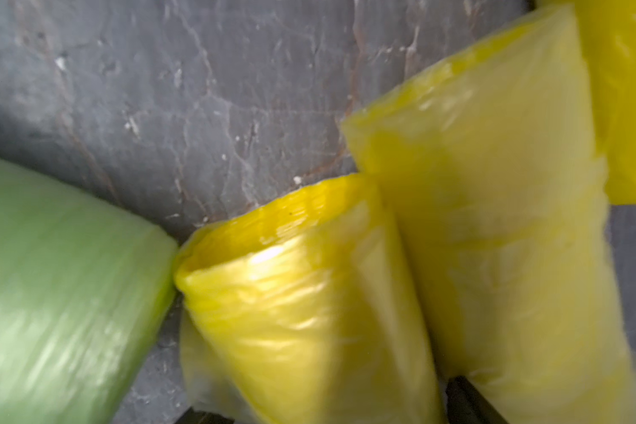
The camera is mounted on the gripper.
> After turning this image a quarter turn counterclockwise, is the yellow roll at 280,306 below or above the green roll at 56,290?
above
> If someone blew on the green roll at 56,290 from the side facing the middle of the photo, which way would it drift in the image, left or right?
left
